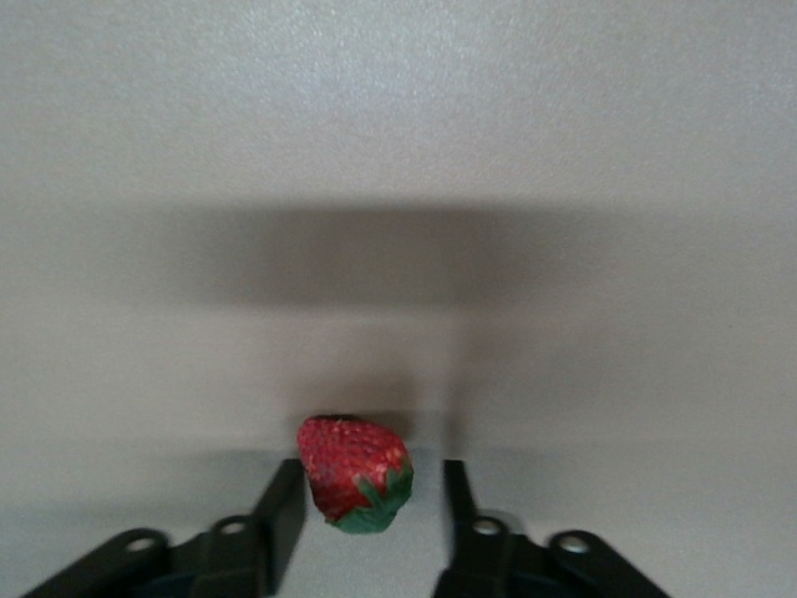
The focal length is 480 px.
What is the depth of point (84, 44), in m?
0.117
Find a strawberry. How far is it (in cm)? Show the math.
Location: (355, 460)
Edges: (306, 474), (412, 474)
Apparent size = 412 - 306 = 106 px
Actual size: about 3.0 cm
Distance from the camera = focal length * actual size / apparent size = 480 * 3.0 / 106 = 13.6 cm
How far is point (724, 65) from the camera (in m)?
0.122
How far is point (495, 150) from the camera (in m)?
0.127
